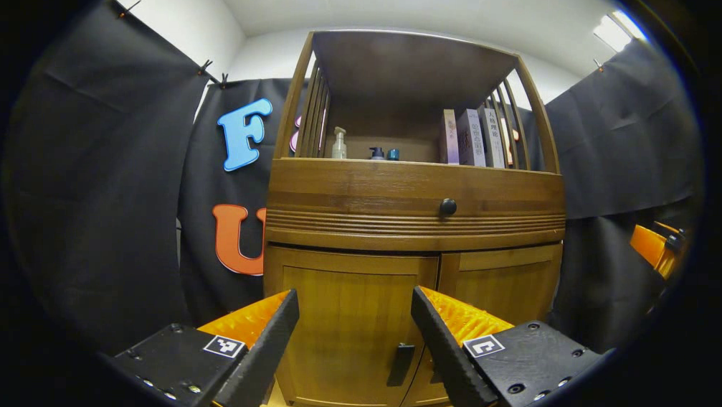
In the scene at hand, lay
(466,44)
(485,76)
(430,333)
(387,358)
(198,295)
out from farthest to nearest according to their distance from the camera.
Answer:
(198,295), (485,76), (466,44), (387,358), (430,333)

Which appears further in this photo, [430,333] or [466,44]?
[466,44]

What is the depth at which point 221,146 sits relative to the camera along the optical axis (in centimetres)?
77.4

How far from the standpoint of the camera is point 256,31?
4.207ft

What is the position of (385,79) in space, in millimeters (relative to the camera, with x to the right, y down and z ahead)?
(73, -420, 591)

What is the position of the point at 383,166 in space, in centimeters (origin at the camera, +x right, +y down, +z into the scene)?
(3.2, -6.0, 32.9)

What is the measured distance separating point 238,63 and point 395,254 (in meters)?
1.906

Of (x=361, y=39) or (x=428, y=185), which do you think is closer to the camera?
(x=428, y=185)

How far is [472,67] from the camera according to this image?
493 mm

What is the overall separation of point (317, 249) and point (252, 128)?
2.372 ft

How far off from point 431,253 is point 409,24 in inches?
80.06

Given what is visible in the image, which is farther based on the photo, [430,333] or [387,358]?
[387,358]

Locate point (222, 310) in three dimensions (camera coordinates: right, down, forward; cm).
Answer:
(-54.7, 49.4, 69.9)

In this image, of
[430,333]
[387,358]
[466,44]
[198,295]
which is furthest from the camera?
[198,295]

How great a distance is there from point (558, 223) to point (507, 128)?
37.4 cm

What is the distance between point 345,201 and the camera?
321mm

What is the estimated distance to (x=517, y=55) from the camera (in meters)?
0.411

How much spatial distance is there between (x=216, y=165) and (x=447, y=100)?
888 mm

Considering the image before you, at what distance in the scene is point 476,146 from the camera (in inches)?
21.79

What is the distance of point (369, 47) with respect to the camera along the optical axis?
467 millimetres

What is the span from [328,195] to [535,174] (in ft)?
1.170

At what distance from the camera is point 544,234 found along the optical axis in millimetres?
301

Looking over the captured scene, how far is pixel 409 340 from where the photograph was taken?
1.007ft
